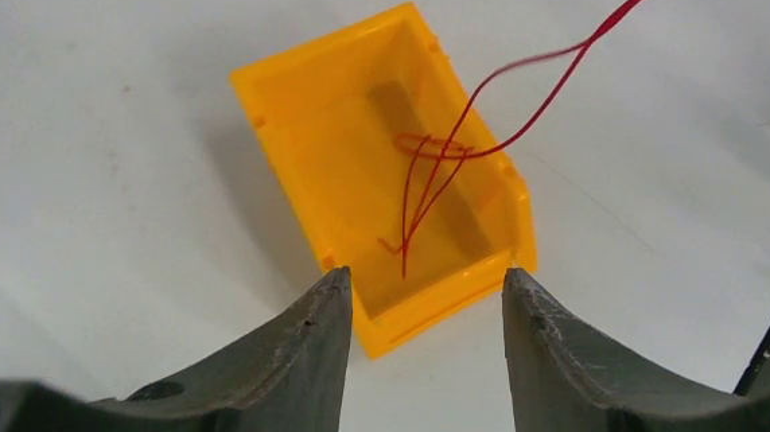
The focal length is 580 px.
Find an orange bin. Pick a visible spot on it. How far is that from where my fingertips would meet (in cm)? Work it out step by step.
Where the fingertips would meet: pixel (427, 280), depth ≈ 14.9 cm
Orange bin: pixel (364, 85), depth ≈ 40.2 cm
Ahead = object depth − fingertip depth = 40.2 − 14.9 = 25.3 cm
Right of the fingertips ≈ -4.6 cm
Down from the fingertips ≈ -10.3 cm
Distance = √(ahead² + right² + down²) = √(25.3² + (-4.6)² + (-10.3)²) = 27.7 cm
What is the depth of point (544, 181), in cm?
41.6
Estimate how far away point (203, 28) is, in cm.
41.4
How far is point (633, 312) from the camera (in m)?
0.398
